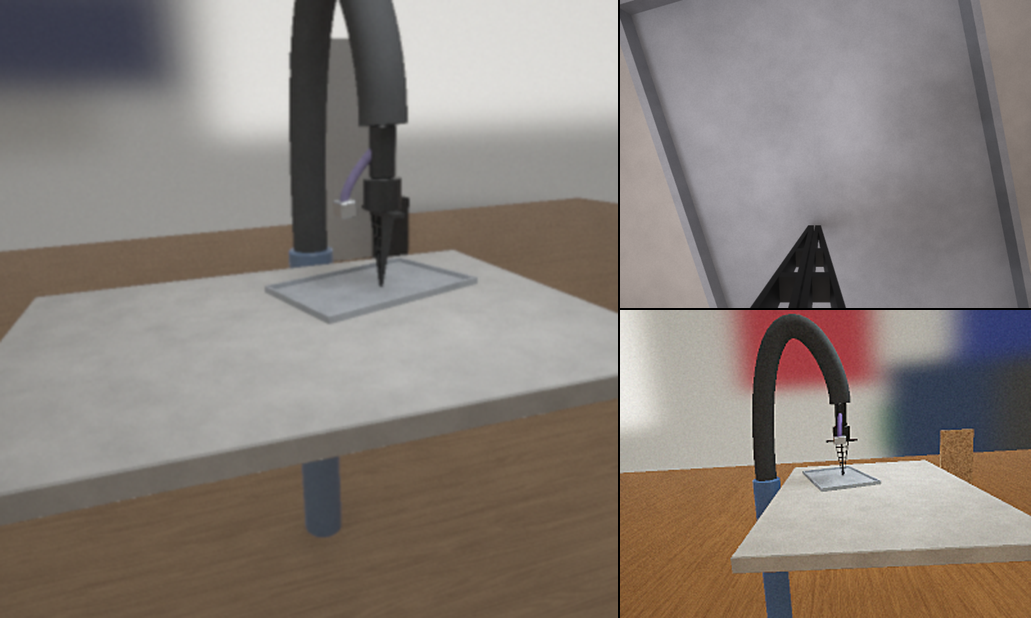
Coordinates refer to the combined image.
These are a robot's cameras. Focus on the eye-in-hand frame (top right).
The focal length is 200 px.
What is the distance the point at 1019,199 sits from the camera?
122 millimetres

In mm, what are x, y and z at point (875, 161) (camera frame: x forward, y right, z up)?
(117, 30, -5)

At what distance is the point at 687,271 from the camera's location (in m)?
0.127

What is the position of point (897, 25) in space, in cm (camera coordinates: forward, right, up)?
(11.1, 4.1, 7.2)

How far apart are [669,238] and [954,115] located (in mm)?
191

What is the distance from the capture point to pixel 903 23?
110 mm

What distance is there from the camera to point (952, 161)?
0.117 m

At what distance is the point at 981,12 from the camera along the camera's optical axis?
0.102 metres

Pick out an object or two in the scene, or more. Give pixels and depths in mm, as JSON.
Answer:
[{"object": "tray", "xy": [833, 145], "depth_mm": 117}]

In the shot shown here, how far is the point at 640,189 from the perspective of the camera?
123 millimetres

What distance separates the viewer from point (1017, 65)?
0.115 meters

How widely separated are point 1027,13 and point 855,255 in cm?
17.3

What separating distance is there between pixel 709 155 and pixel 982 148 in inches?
6.40

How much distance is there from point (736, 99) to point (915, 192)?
0.393 ft

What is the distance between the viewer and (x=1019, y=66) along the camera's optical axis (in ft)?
0.378
